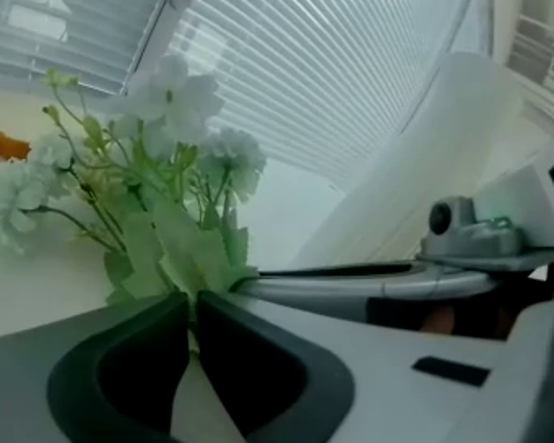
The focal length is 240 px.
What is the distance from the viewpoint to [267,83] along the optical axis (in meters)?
0.47

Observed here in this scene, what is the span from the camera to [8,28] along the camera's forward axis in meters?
0.12

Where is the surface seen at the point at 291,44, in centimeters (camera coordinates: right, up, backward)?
(5.2, 36.2, -44.5)

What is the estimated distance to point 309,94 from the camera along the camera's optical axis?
1.895 feet

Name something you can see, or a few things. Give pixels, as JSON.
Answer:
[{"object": "flowers", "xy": [148, 169]}]

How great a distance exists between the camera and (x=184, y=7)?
0.26 m

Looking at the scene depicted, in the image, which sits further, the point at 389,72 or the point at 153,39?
the point at 389,72

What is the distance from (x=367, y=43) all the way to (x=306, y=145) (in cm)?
33.8

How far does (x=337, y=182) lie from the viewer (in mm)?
1002

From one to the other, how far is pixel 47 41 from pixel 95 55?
7.1 cm

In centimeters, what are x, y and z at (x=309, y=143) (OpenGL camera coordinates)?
(10.1, 22.3, -71.1)

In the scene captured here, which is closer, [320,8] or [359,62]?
[320,8]

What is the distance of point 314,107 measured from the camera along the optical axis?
0.62 meters

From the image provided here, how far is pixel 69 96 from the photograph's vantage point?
21.9 cm

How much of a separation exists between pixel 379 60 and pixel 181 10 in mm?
634

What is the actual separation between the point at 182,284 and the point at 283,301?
0.05 m

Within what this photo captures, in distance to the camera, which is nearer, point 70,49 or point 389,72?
point 70,49

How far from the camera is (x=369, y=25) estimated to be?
0.55m
